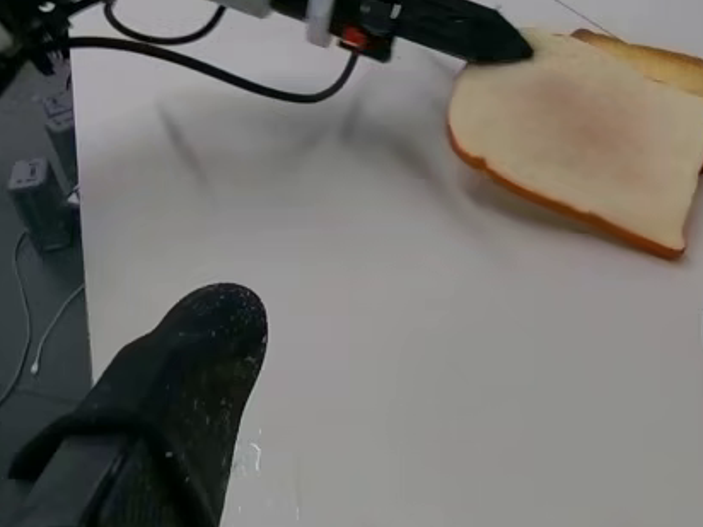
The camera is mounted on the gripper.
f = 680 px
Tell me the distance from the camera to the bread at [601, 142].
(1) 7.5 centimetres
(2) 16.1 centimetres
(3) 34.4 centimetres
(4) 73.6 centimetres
(3) 34.4 centimetres
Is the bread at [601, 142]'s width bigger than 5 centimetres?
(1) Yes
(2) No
(1) Yes
